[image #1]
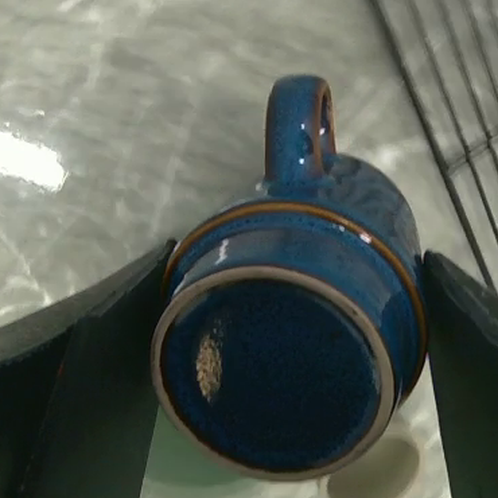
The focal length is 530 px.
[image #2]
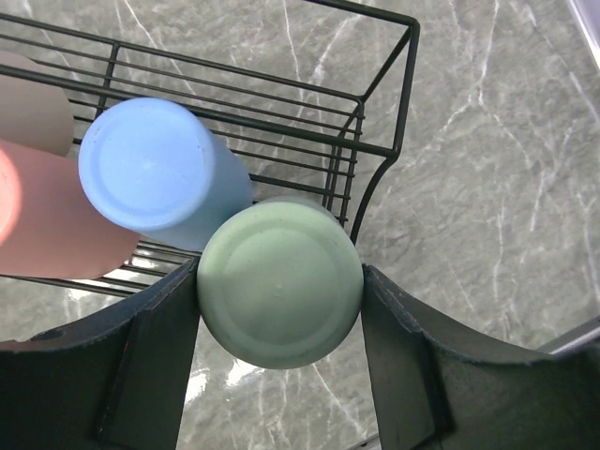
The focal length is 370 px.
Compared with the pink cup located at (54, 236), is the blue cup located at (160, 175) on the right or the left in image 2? Right
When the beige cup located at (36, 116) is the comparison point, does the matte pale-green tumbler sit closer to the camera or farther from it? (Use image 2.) Closer
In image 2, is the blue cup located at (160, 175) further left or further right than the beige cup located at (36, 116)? Right
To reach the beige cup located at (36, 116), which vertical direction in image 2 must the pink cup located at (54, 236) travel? Up
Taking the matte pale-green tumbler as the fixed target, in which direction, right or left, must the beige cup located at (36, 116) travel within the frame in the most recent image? Right
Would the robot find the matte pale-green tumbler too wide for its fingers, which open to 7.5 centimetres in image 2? No
